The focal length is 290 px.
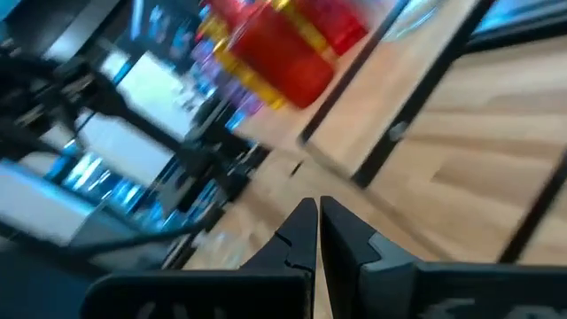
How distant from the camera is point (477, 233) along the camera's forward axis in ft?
0.759

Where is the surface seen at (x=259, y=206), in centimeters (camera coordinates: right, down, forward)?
(-6.4, 9.6, 61.0)

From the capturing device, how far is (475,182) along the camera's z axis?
260 millimetres

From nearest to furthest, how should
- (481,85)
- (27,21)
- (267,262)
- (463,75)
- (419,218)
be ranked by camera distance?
(267,262), (419,218), (481,85), (463,75), (27,21)

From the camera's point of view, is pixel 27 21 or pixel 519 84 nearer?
pixel 519 84

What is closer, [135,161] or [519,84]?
[519,84]

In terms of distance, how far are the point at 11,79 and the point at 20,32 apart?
10.161ft

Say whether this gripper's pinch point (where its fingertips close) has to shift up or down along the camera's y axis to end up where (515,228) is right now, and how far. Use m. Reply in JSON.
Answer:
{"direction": "down", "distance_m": 0.032}

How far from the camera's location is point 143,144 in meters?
2.818

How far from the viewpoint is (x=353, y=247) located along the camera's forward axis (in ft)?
0.220

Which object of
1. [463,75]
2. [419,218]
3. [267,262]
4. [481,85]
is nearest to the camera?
[267,262]

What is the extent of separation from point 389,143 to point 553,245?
0.142m

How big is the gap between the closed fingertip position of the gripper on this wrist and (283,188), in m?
0.461

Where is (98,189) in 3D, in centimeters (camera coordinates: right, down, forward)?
(-191.1, 28.7, 285.9)

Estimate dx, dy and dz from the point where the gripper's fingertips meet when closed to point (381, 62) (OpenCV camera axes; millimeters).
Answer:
(55, -88, 94)

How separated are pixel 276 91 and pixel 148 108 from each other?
9.550ft

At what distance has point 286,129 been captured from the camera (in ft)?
0.925

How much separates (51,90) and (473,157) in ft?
1.564

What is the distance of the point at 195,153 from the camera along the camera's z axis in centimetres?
69.8

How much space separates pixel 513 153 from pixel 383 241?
9.78 inches

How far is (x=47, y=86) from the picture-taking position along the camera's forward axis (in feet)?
1.134

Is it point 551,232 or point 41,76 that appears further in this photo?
point 41,76

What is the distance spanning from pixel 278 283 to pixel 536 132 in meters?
0.301

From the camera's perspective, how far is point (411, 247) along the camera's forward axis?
0.270m

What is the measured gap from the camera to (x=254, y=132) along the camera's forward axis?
1.256 ft

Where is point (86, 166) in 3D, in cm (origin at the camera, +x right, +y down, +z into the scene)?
(-197.5, 5.4, 277.1)

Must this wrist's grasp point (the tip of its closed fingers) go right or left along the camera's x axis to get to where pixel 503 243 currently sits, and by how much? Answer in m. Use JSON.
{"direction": "right", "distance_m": 0.149}
